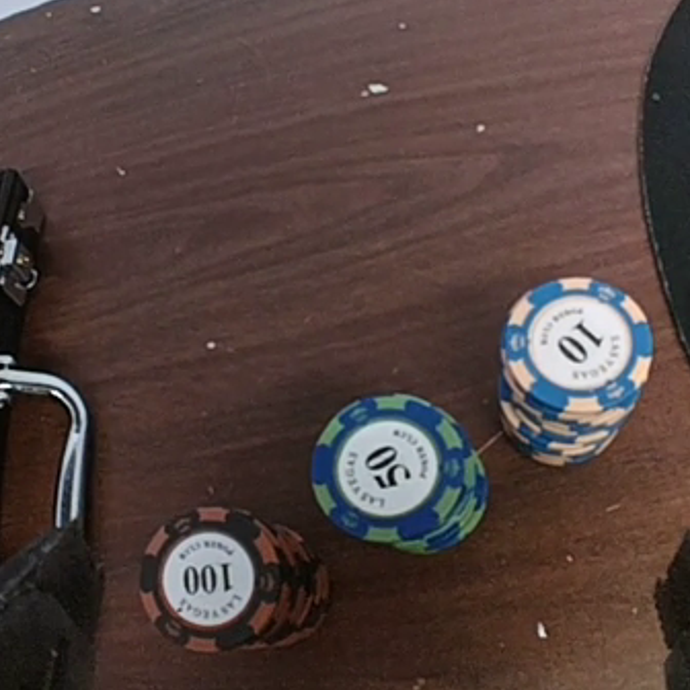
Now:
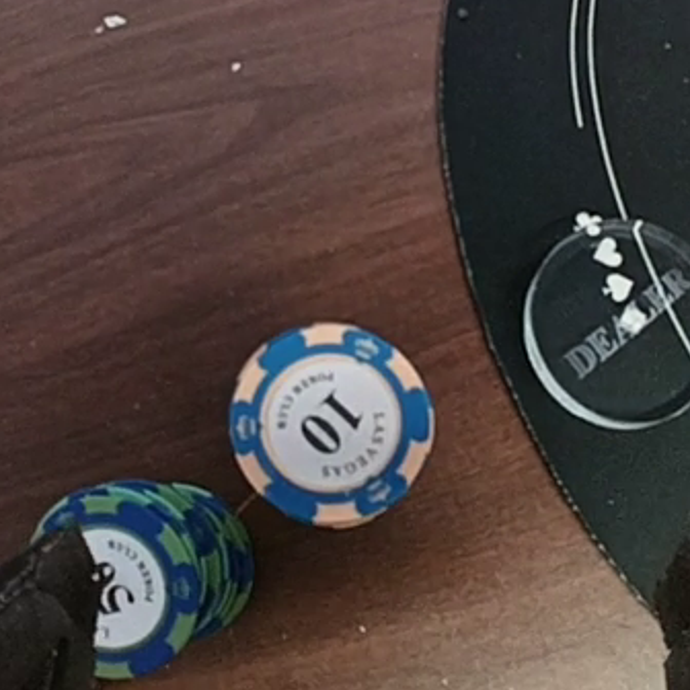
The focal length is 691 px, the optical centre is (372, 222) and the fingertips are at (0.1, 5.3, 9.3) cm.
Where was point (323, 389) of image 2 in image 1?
[574, 319]
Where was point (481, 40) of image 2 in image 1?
[671, 117]
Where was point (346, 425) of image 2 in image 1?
[591, 343]
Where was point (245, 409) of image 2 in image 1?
[517, 330]
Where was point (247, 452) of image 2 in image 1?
[518, 359]
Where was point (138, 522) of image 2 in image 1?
[421, 416]
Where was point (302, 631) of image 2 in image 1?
[519, 558]
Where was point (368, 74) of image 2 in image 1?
[585, 140]
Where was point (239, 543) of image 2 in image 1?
[480, 472]
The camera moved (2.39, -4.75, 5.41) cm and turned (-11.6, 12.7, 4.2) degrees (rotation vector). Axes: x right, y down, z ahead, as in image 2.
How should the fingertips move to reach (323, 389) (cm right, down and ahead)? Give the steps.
Same point in image 1: (574, 319)
Lens distortion: small
Corrected for the turn = (574, 319) rotated by (11.6, -12.7, -4.2) degrees = (416, 168)
Parallax in y = 168 - 389 = -221 px
Pixels from centre = 168 - 222 = -54 px
Depth = (focal length * move down - pixels from centre * move ahead) / parallax = (691 * (-4.75) - (-54) * 5.41) / (-221) = (-3282.25 - (-292.14)) / (-221) = -2990.11 / (-221) = 13.5 cm
Right of the camera = (x - centre x) * depth / focal length = (323 - 372) * 13.5 / 691 = -1.0 cm
Down from the camera = (y - centre y) * depth / focal length = (389 - 222) * 13.5 / 691 = 3.3 cm
Offset = (right, down, depth) - fingertips = (-1.0, 3.3, 13.5) - (0.1, 5.3, 9.3) = (-1.1, -2.0, 4.2) cm
Is that point where the fingertips would close? no
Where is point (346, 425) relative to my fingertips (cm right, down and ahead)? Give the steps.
Same point in image 1: (591, 343)
Lens distortion: small
Corrected for the turn = (591, 343) rotated by (11.6, -12.7, -4.2) degrees = (432, 189)
Parallax in y = 189 - 425 = -236 px
Pixels from centre = 189 - 222 = -33 px
Depth = (focal length * move down - pixels from centre * move ahead) / parallax = (691 * (-4.75) - (-33) * 5.41) / (-236) = (-3282.25 - (-178.53)) / (-236) = -3103.72 / (-236) = 13.2 cm
Right of the camera ≈ -0.5 cm
Down from the camera ≈ 4.0 cm
Offset = (right, down, depth) - fingertips = (-0.5, 4.0, 13.2) - (0.1, 5.3, 9.3) = (-0.6, -1.3, 3.9) cm
Is that point where the fingertips would close? no
